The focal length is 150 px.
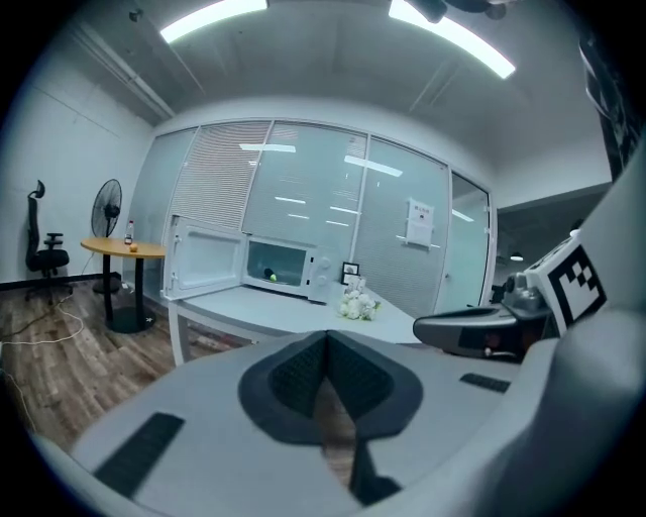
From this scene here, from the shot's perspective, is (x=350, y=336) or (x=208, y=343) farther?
(x=208, y=343)

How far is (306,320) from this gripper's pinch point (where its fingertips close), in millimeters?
387

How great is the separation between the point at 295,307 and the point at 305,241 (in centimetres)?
88.1

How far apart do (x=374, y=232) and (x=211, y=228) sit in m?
1.298

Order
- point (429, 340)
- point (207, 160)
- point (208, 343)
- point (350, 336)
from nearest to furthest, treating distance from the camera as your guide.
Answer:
point (350, 336), point (429, 340), point (208, 343), point (207, 160)

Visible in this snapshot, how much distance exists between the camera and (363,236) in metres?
1.394

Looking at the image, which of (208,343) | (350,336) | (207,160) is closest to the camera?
(350,336)

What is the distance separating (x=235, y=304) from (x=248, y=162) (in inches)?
60.14

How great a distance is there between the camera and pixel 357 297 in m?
0.571

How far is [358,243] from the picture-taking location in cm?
139.4

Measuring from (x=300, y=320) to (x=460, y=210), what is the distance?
7.290ft

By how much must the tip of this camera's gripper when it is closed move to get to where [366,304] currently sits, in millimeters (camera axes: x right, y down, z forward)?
(155, 123, 439)

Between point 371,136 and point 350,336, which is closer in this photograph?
point 350,336

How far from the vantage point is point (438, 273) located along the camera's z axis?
1443 mm

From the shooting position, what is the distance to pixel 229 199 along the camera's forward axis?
133.5 centimetres

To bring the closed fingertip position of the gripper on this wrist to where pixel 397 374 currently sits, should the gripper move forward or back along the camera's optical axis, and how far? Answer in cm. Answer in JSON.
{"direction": "back", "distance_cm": 5.7}

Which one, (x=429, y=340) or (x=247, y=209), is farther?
(x=247, y=209)

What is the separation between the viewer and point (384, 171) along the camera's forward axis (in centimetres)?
139.2

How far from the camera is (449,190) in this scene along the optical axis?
1.425 m

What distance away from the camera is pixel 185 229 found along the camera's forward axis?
34.0 centimetres

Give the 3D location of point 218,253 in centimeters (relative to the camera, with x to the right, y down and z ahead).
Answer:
(-39.6, -1.4, 50.8)

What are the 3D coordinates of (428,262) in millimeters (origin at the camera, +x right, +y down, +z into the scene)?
(1112, 46, 1434)

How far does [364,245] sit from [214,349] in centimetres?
166.5

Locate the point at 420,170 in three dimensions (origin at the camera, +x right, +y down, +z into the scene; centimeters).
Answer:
(109.2, -99.3, 141.3)

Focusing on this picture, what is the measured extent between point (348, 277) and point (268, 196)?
1.060m

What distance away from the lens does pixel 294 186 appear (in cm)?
135.7

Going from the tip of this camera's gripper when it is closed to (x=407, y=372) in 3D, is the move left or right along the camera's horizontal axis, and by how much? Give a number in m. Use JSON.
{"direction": "right", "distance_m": 0.029}
